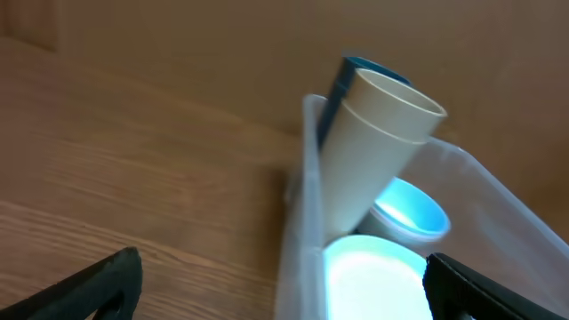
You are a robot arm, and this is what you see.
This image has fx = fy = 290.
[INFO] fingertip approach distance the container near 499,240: 203 mm
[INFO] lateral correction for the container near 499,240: right
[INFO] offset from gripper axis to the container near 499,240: right: 264 mm / down: 171 mm
